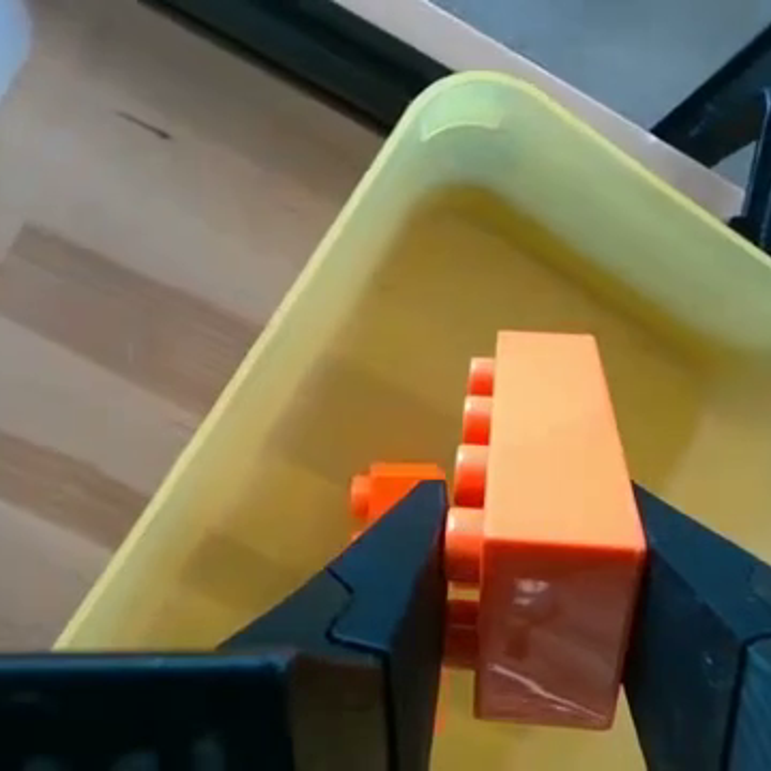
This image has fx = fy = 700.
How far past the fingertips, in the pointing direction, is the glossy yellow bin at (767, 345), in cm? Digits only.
8.0
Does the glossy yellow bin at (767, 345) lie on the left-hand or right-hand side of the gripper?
right
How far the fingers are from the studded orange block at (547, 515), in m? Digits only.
0.026
